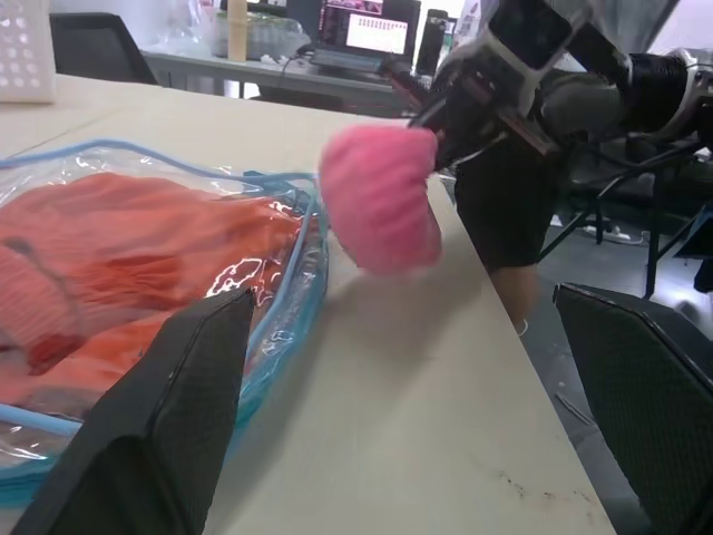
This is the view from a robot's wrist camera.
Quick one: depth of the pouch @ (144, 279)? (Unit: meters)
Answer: 0.198 meters
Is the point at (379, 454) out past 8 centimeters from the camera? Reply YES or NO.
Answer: YES
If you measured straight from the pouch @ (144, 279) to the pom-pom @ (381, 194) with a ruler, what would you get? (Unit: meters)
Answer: 0.117 meters
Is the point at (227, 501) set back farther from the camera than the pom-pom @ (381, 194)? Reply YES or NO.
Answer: NO
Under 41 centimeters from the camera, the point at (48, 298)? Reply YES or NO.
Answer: YES
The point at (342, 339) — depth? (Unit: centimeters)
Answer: 22.5 centimeters
